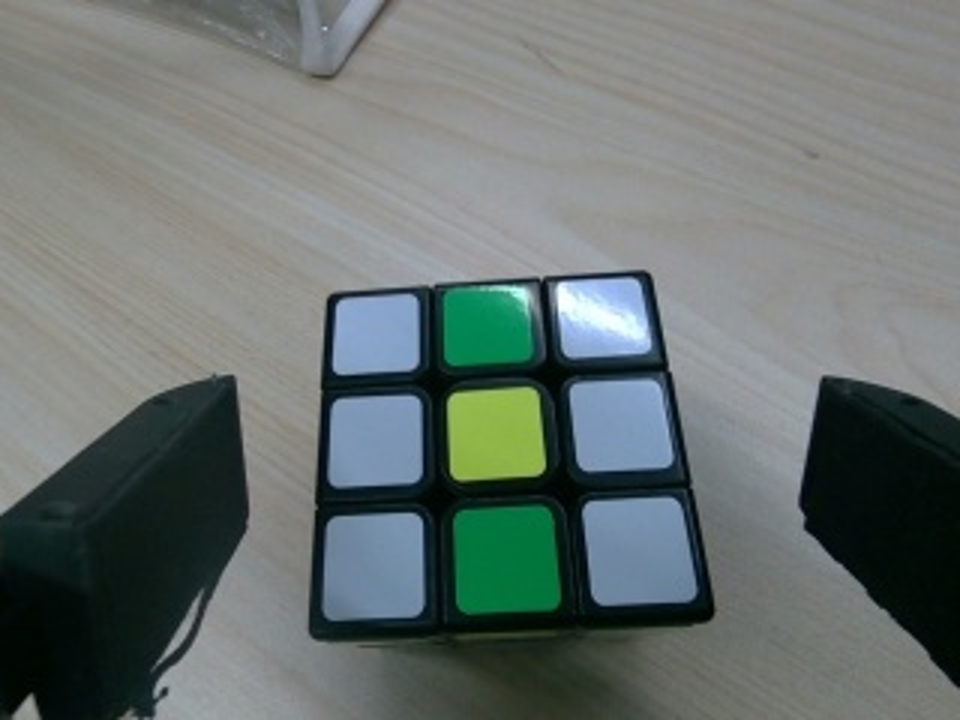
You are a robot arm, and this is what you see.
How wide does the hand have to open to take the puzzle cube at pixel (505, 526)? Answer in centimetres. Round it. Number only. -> 5
